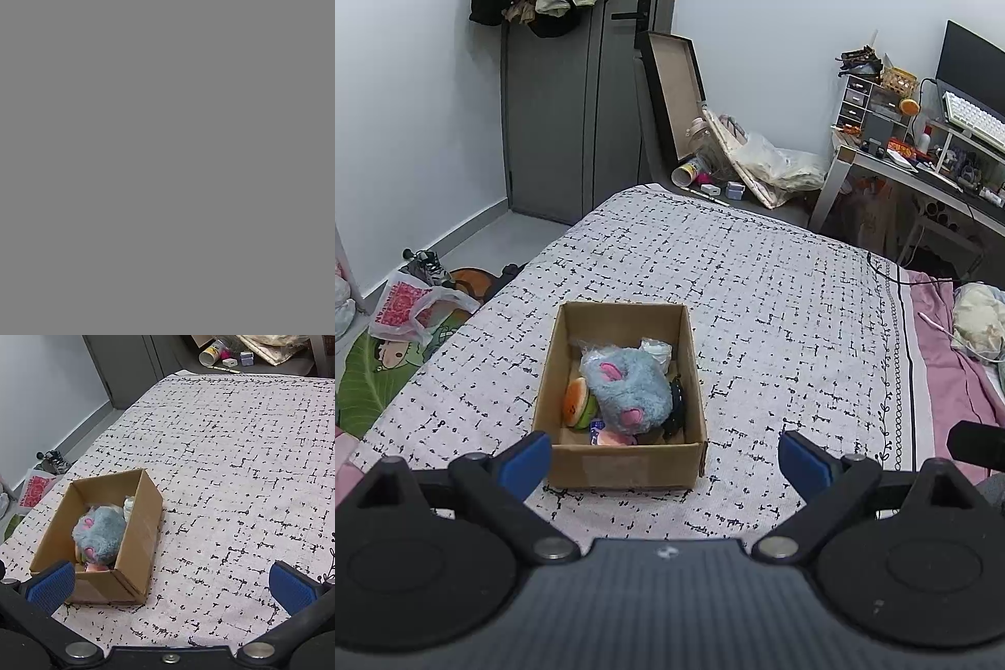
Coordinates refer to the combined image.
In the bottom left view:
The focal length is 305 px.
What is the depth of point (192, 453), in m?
0.625
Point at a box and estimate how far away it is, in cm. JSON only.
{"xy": [138, 514], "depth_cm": 43.2}
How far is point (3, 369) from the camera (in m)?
1.308
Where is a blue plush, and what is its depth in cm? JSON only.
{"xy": [99, 532], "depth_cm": 41.7}
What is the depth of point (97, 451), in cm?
75.0
